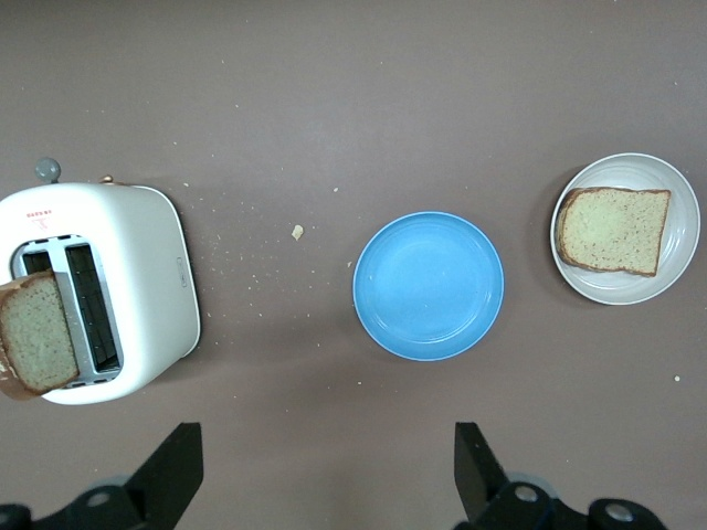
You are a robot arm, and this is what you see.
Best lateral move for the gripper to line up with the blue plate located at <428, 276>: right.
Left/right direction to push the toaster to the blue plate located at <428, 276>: right.
